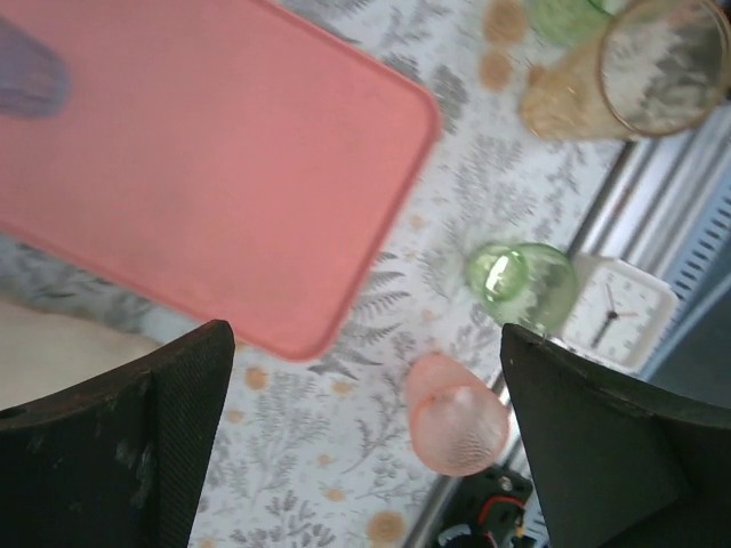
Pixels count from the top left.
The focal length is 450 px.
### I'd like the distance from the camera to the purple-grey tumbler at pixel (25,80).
32.1 cm

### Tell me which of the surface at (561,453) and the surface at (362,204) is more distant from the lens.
The surface at (362,204)

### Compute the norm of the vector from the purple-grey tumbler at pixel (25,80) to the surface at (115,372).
33.5 cm

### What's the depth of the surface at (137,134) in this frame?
37.5 cm

